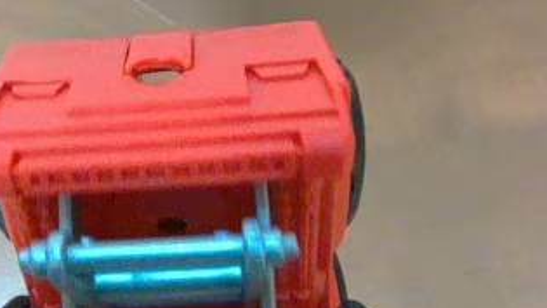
Query: What distance is the surface at <396, 32> from the camera at, in centimeters? Return JSON.
Result: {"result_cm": 35}
Query: Which is more close to camera, the surface at <233, 89> or the surface at <473, 148>? Return JSON.
Result: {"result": "surface at <233, 89>"}
Query: what is distance of the surface at <129, 237> to the camera
(in centimeters) Return JSON.
Result: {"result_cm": 7}
Query: Which is closest to the camera between the surface at <467, 105> and the surface at <231, 169>? Return JSON.
Result: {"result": "surface at <231, 169>"}
Query: Distance of the surface at <66, 247> from the lens, in centimeters? Return JSON.
Result: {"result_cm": 7}
Query: Estimate the distance that separates the surface at <233, 89> and the surface at <231, 169>. (in centimeters) Return JSON.
Result: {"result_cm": 1}
